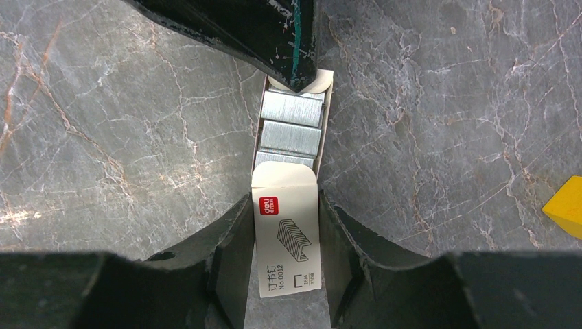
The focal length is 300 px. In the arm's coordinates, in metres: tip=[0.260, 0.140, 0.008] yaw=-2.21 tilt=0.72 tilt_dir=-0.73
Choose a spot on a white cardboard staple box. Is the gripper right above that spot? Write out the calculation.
White cardboard staple box: pixel (283, 183)
Spot straight below the gripper: (286, 198)
Gap right in the image: about -0.002 m
Gap up in the image: about 0.011 m
Image right, in the arm's axes = (cos(yaw), sin(yaw)) = (cos(-2.21), sin(-2.21)) = (-0.597, -0.803)
Image up, in the arm's axes = (-sin(yaw), cos(yaw)) = (0.803, -0.597)
Move = gap right * image right + gap up * image up = -0.002 * (-0.597, -0.803) + 0.011 * (0.803, -0.597) = (0.010, -0.005) m
New position = tip + move = (0.260, 0.140) + (0.010, -0.005) = (0.270, 0.135) m
Length of the move = sqrt(0.010^2 + (-0.005)^2) = 0.011 m
Lined up (within 0.02 m)? 0.011 < 0.02, so yes
